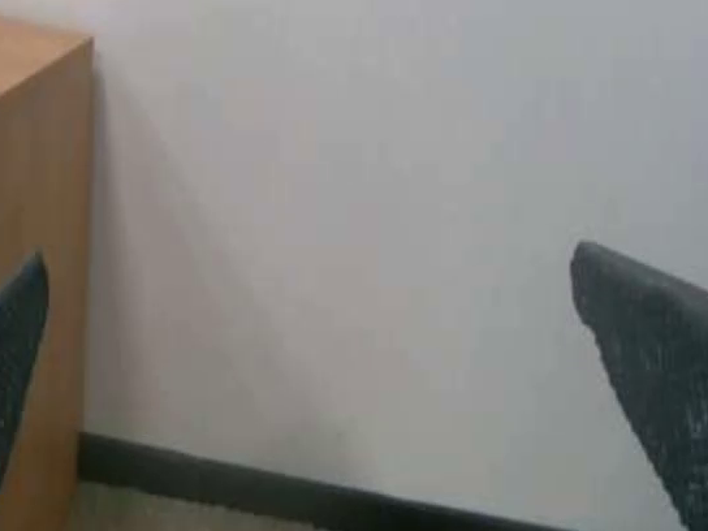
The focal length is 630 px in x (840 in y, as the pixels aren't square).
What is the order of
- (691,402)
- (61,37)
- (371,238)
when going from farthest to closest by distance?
(371,238) > (61,37) > (691,402)

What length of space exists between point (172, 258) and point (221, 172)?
0.338 ft

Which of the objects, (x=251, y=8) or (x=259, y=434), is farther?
(x=259, y=434)

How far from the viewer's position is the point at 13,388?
0.303 feet

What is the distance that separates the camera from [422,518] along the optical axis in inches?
34.65

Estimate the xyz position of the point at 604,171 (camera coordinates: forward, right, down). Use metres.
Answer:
(0.745, 0.272, -0.079)

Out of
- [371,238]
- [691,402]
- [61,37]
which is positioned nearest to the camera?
[691,402]

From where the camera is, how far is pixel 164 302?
74.6cm

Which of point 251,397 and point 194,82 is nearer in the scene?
point 194,82

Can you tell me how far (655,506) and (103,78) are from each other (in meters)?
0.818

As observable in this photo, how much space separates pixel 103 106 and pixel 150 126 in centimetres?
5.4

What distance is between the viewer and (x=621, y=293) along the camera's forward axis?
114mm

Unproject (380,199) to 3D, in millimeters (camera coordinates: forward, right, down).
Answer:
(730, 27, -57)

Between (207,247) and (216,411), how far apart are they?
176 millimetres

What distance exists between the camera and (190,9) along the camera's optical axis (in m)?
0.634

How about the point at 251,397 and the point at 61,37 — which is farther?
the point at 251,397

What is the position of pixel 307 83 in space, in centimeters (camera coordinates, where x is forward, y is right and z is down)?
(67.6, -5.2, -14.7)

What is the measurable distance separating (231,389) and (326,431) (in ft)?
0.431

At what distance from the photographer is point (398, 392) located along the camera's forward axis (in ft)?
2.693

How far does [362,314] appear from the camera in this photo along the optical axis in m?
0.779

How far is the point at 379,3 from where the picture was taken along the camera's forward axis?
65.5 cm

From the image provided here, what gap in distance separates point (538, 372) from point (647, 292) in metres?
0.750

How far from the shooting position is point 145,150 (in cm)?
68.0
